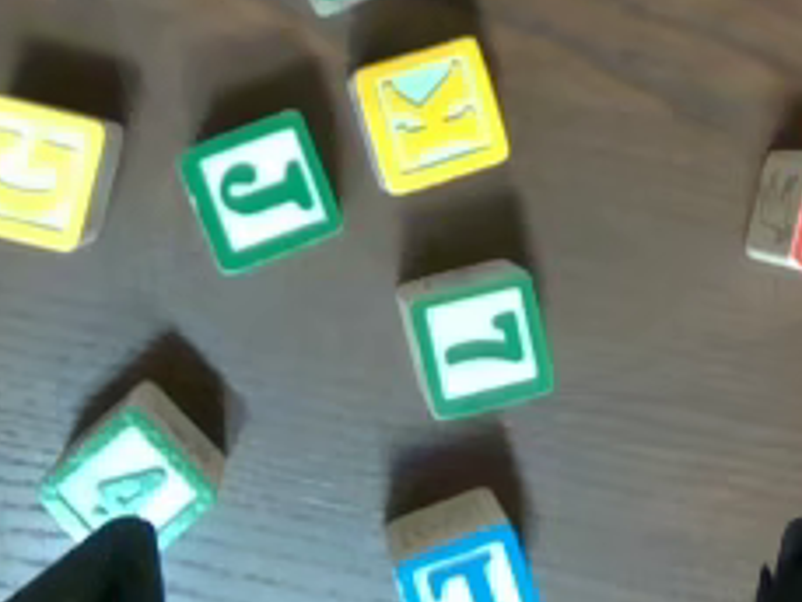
- How wide do my fingers need to spread to hold the green block at <257, 183>? Use a full sentence.
- To grasp the green block at <257, 183>, the gripper must open about 30 millimeters.
